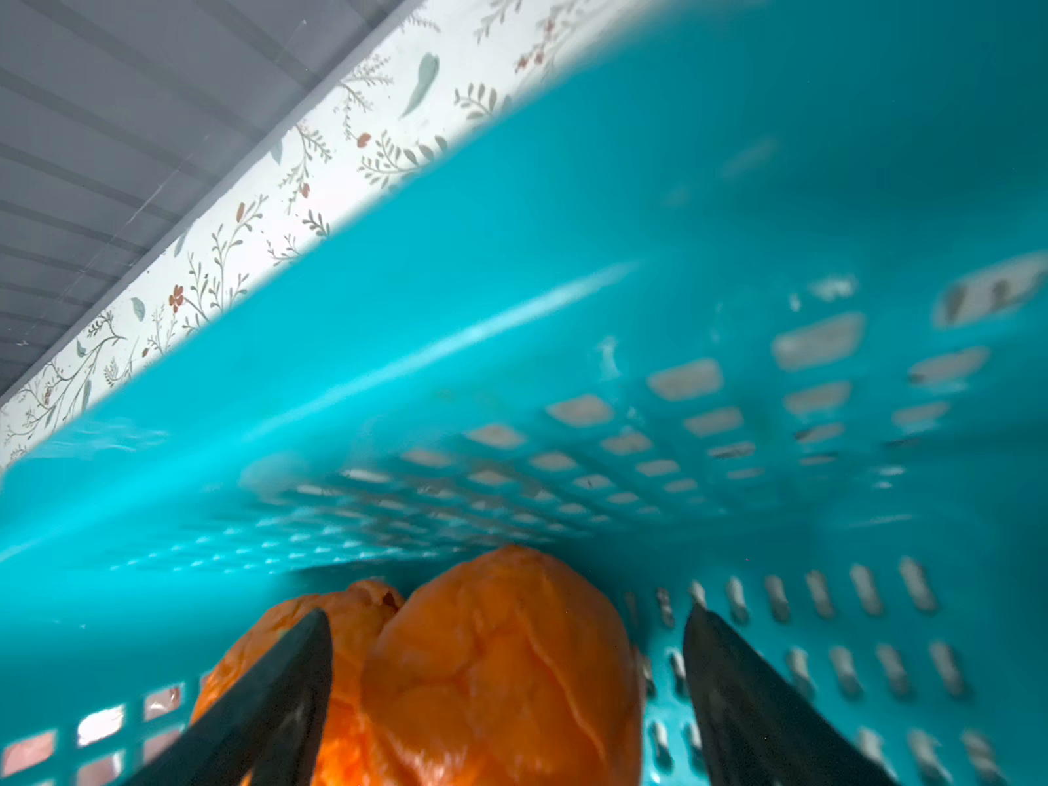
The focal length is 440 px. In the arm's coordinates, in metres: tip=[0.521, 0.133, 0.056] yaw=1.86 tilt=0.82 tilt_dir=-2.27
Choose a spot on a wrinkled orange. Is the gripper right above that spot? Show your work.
Wrinkled orange: at (497, 667)
Spot straight below the gripper: (518, 637)
Offset right in the picture: about 0.002 m
Offset up in the picture: about -0.001 m
Picture right, in the arm's axes = (cos(yaw), sin(yaw)) = (cos(1.86), sin(1.86)) = (-0.285, 0.958)
Picture up, in the arm's axes = (-sin(yaw), cos(yaw)) = (-0.958, -0.285)
Move = offset right * picture right + offset up * picture up = 0.002 * (-0.285, 0.958) + (-0.001) * (-0.958, -0.285) = (0.000, 0.002) m
Goal = tip + move = (0.521, 0.133) + (0.000, 0.002) = (0.521, 0.135) m
Length of the move = sqrt(0.000^2 + 0.002^2) = 0.002 m
Lined up (within 0.02 m)? 0.002 < 0.02, so yes
